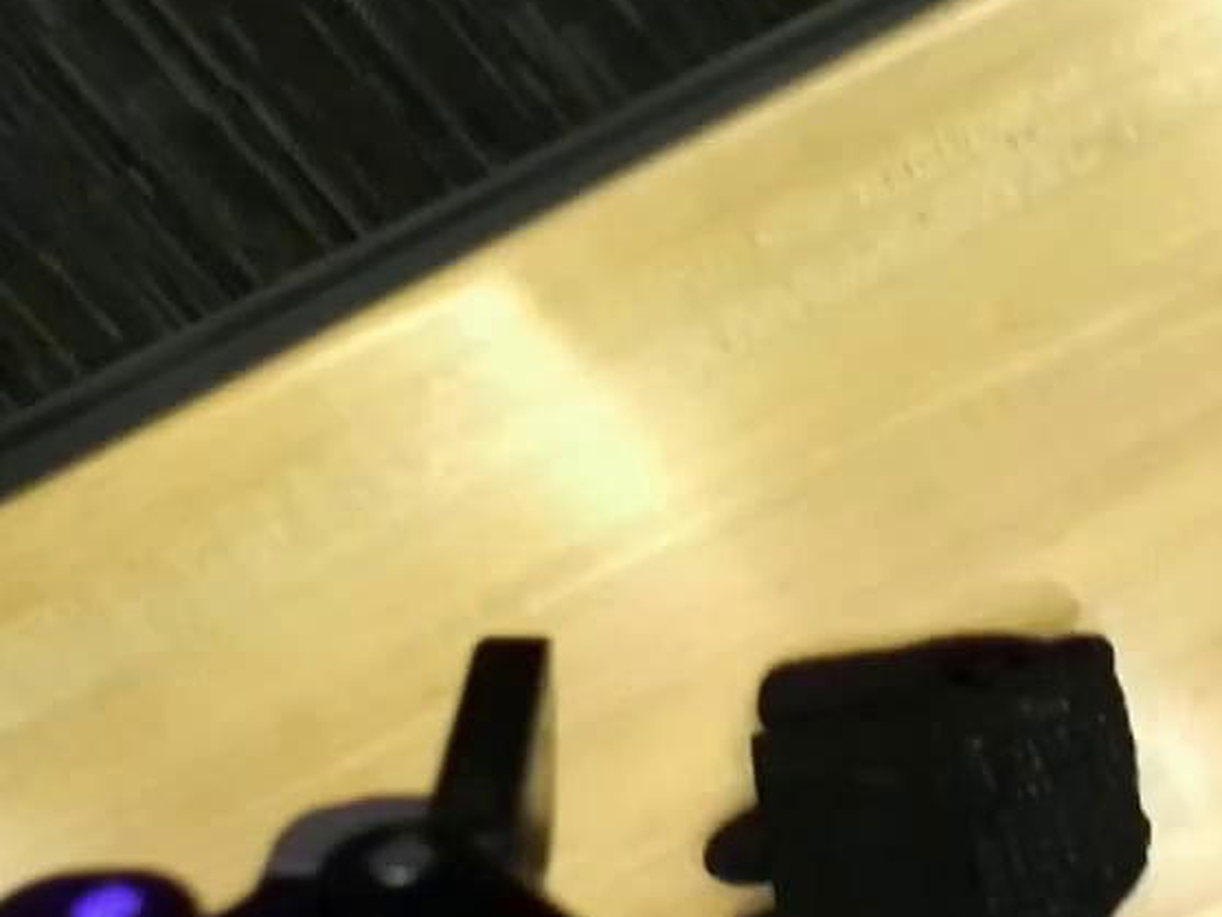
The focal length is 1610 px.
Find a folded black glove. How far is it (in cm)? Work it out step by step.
Position in the image: (946, 825)
Endpoints: (713, 876), (1141, 803)
Apparent span = sqrt((1141 - 713)^2 + (876 - 803)^2) = 434 px
True span ≈ 11.7 cm
Depth = focal length * true span / apparent span = 1610 * 11.7 / 434 = 43.4 cm
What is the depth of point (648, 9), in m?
1.264
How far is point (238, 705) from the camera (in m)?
0.427
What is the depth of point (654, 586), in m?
0.425
